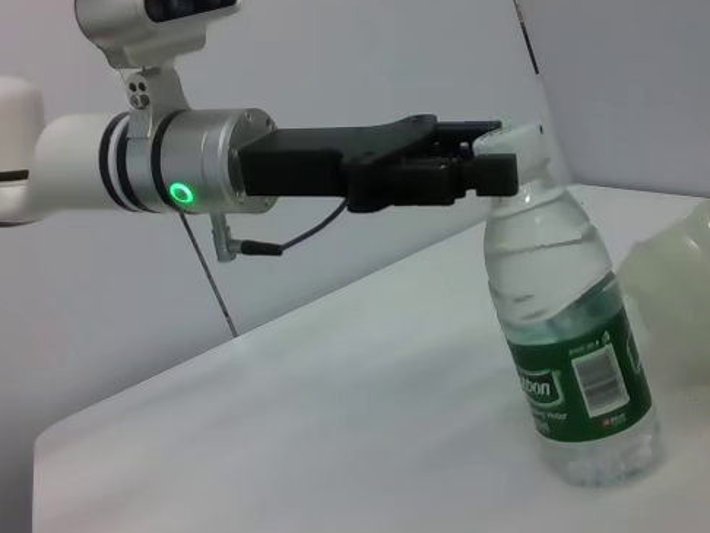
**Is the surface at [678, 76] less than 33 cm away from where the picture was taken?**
No.

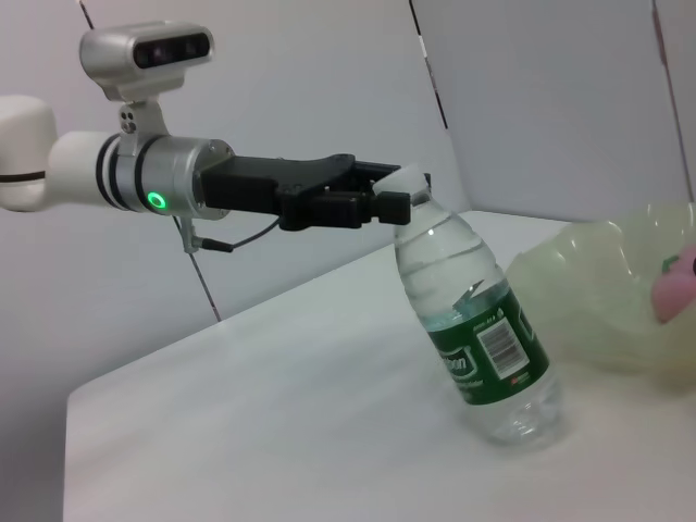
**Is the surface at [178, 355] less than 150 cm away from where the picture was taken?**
Yes.

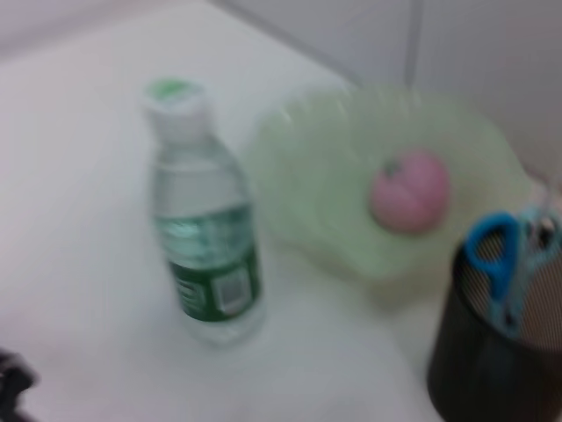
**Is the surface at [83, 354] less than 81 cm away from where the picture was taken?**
Yes.

